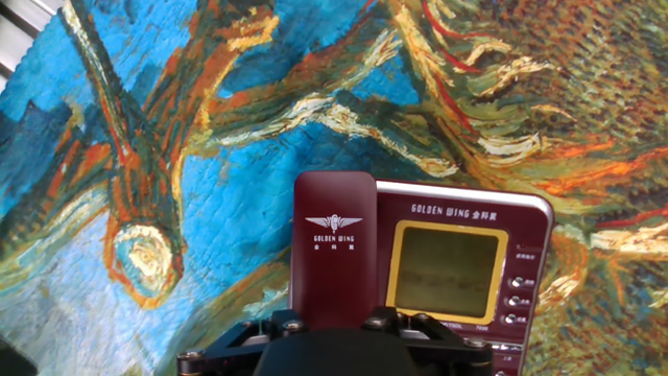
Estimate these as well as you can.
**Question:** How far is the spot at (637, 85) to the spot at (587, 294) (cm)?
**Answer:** Around 16.5 cm

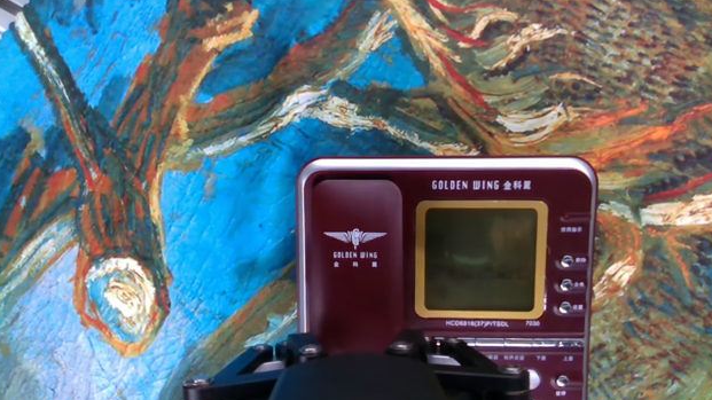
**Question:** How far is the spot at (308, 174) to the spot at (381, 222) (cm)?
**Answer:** Around 4.9 cm

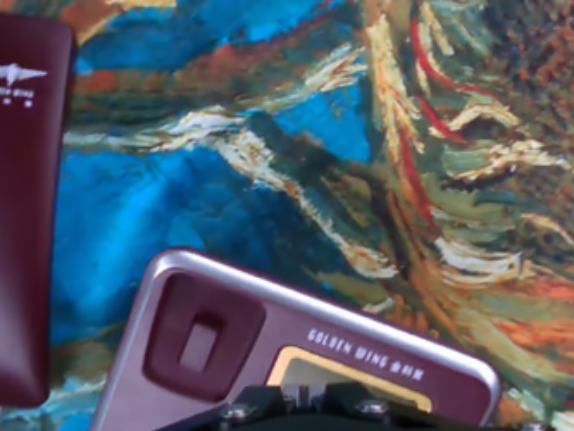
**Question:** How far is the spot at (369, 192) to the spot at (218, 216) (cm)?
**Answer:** Around 8.0 cm

